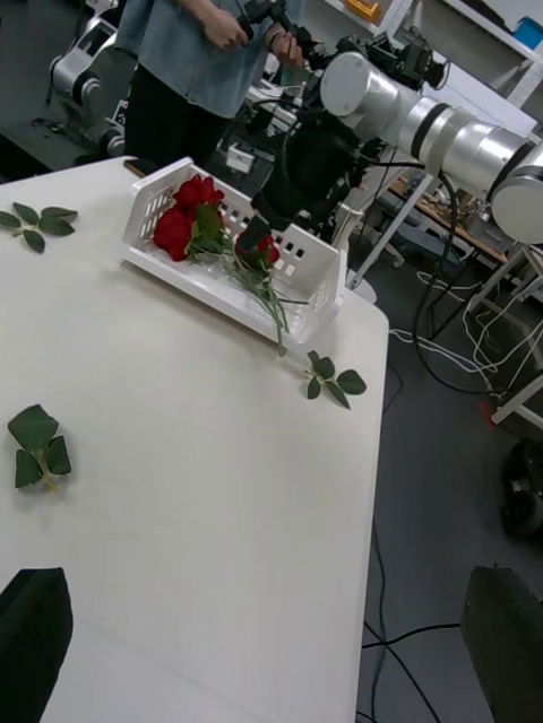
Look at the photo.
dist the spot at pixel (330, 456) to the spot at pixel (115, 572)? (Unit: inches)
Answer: Estimated: 12.9 inches.
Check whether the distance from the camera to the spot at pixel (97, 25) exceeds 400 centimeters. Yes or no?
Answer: No
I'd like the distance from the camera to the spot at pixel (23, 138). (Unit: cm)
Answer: That's 204.7 centimeters.
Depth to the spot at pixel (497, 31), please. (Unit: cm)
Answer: Roughly 397.6 centimeters from the viewpoint.
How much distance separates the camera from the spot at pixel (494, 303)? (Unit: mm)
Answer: Depth: 3863 millimeters.
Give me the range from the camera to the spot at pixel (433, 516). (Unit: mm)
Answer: Roughly 1827 millimeters from the viewpoint.
